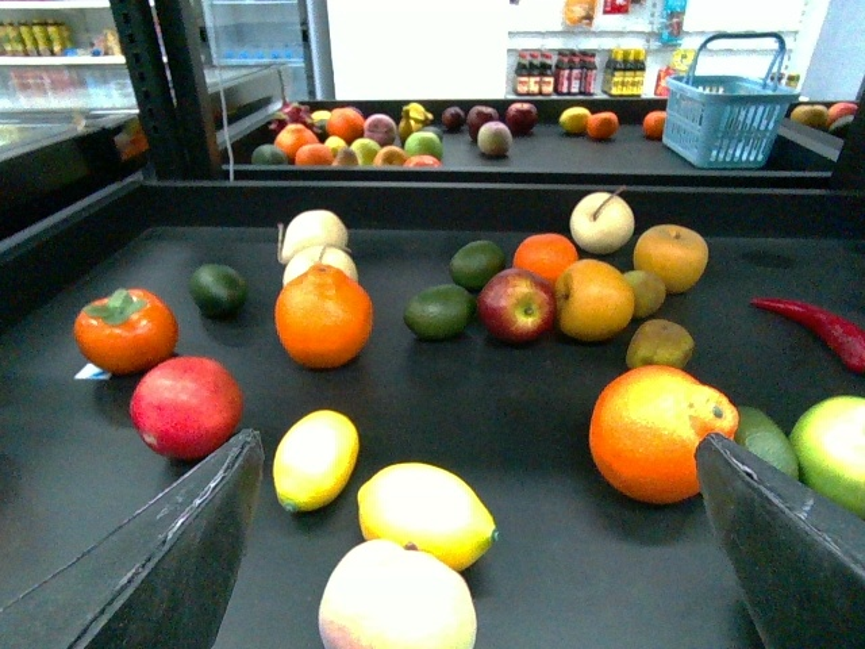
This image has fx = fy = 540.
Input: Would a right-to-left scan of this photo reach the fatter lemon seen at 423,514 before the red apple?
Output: yes
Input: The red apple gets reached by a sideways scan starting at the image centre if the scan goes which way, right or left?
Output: left
